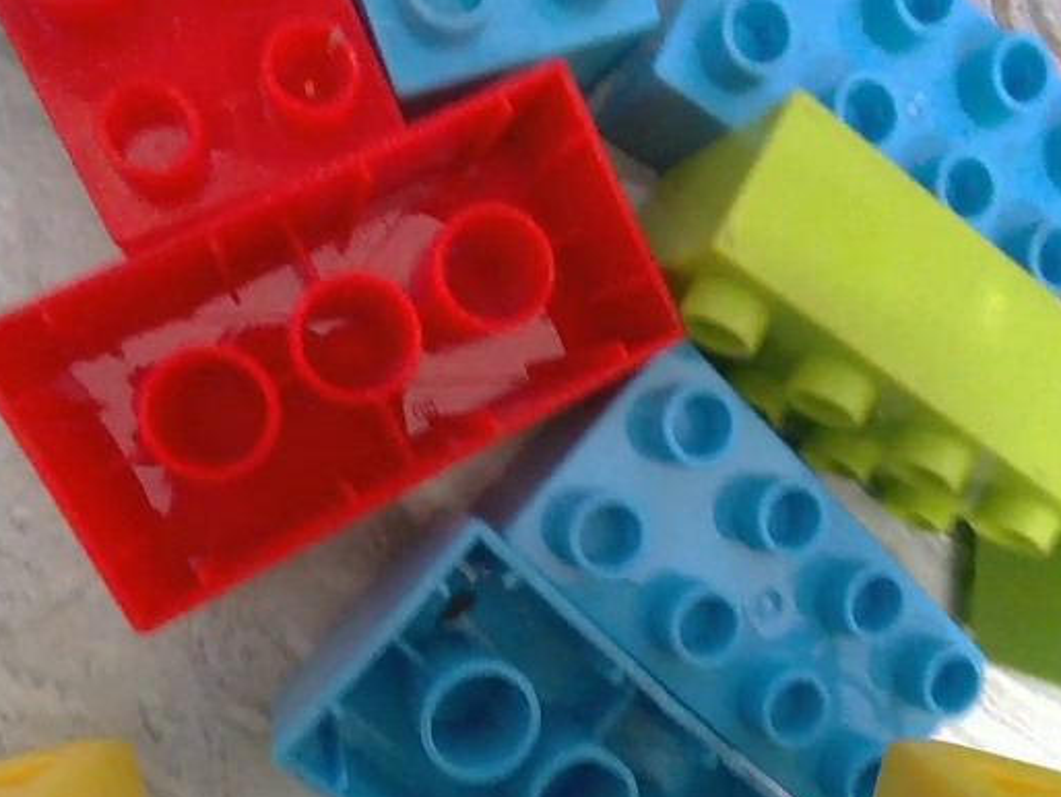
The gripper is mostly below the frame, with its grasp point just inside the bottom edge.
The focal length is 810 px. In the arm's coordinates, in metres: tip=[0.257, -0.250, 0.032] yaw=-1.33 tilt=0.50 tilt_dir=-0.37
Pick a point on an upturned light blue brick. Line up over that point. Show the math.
Upturned light blue brick: pixel (545, 777)
Where the gripper would land: (506, 785)
Offset right in the picture ≈ 0.003 m
Offset up in the picture ≈ 0.002 m
Picture right, in the arm's axes = (cos(yaw), sin(yaw)) = (cos(-1.33), sin(-1.33)) = (0.238, -0.971)
Picture up, in the arm's axes = (-sin(yaw), cos(yaw)) = (0.971, 0.238)
Move = offset right · picture right + offset up · picture up = 0.003 · (0.238, -0.971) + 0.002 · (0.971, 0.238) = (0.003, -0.002) m
Goal = tip + move = (0.257, -0.250) + (0.003, -0.002) = (0.260, -0.252) m
Length of the move = √(0.003² + (-0.002)²) = 0.004 m
Lined up already (within 0.02 m)? 0.004 < 0.02, so yes
